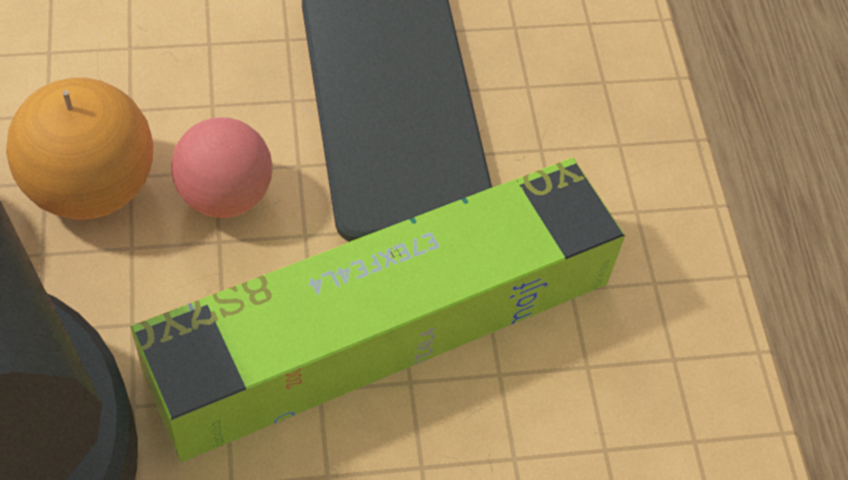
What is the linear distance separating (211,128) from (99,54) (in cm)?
10.4

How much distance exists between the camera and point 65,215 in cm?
53.5

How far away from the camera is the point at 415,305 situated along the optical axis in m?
0.50

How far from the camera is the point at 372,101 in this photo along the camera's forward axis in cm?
59.1

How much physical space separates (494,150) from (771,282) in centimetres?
98.9

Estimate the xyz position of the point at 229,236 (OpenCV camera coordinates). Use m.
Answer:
(-0.084, -0.002, 0.558)

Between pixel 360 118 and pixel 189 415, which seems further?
pixel 360 118

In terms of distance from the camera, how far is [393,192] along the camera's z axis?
0.56 m

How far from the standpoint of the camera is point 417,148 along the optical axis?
22.79 inches

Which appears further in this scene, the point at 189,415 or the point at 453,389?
the point at 453,389

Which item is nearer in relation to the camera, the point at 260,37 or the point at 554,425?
the point at 554,425

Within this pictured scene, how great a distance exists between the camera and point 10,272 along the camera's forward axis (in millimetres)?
383

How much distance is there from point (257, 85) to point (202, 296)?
11.5cm

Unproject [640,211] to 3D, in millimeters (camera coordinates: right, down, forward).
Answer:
(97, -13, 578)

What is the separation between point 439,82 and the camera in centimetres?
60.0

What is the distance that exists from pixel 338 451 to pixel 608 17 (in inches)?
10.43

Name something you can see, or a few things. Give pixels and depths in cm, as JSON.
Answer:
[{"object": "box", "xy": [374, 306], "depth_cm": 49.7}]

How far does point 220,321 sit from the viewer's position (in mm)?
489
